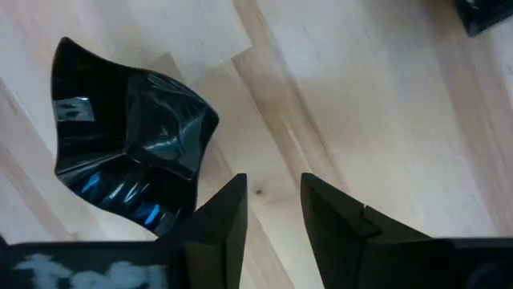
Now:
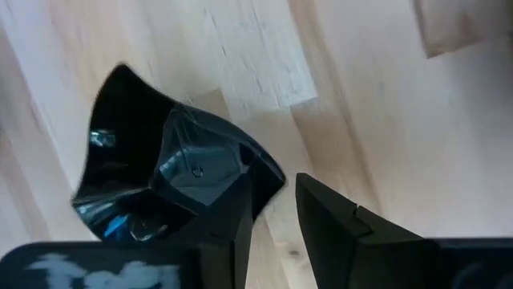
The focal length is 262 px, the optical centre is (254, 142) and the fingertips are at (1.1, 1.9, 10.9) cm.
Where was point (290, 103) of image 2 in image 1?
[231, 56]
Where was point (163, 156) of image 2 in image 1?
[129, 119]
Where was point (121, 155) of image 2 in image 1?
[92, 123]
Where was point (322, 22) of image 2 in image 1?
out of view
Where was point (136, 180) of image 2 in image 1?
[110, 148]
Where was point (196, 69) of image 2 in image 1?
[145, 36]
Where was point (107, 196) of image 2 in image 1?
[85, 164]
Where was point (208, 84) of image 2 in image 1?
[158, 48]
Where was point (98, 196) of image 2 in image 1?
[77, 165]
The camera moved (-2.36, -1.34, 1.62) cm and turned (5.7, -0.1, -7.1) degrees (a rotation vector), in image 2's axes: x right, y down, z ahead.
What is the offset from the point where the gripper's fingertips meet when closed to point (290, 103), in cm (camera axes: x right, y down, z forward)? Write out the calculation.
Same point in image 1: (231, 56)
Lens distortion: small
Without the rotation = (231, 56) rotated by (-5.7, 0.1, 7.1) degrees = (241, 82)
Shift in x = 241 − 290 = -49 px
Pixels from centre = 241 − 254 = -13 px
Depth = (focal length × move right − pixels from centre × move ahead) ÷ shift = (262 × (-2.36) − (-13) × 1.62) ÷ (-49) = (-618.32 − (-21.06)) ÷ (-49) = -597.26 ÷ (-49) = 12.2 cm
Right of the camera = (x − centre x) × depth ÷ focal length = (290 − 254) × 12.2 ÷ 262 = 1.7 cm
Down from the camera = (y − centre y) × depth ÷ focal length = (103 − 142) × 12.2 ÷ 262 = -1.8 cm
Offset = (right, down, depth) − fingertips = (1.7, -1.8, 12.2) − (1.1, 1.9, 10.9) = (0.6, -3.7, 1.3) cm
Would closing now pinch that exact spot? no
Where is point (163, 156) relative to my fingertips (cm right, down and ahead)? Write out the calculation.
Same point in image 1: (129, 119)
Lens distortion: small
Without the rotation = (129, 119) rotated by (-5.7, 0.1, 7.1) degrees = (133, 130)
Shift in x = 133 − 163 = -30 px
Pixels from centre = 133 − 254 = -121 px
Depth = (focal length × move right − pixels from centre × move ahead) ÷ shift = (262 × (-2.36) − (-121) × 1.62) ÷ (-30) = (-618.32 − (-196.02)) ÷ (-30) = -422.3 ÷ (-30) = 14.1 cm
Right of the camera = (x − centre x) × depth ÷ focal length = (163 − 254) × 14.1 ÷ 262 = -4.9 cm
Down from the camera = (y − centre y) × depth ÷ focal length = (156 − 142) × 14.1 ÷ 262 = 0.8 cm
Offset = (right, down, depth) − fingertips = (-4.9, 0.8, 14.1) − (1.1, 1.9, 10.9) = (-6.0, -1.1, 3.2) cm
Would closing now pinch that exact spot? no
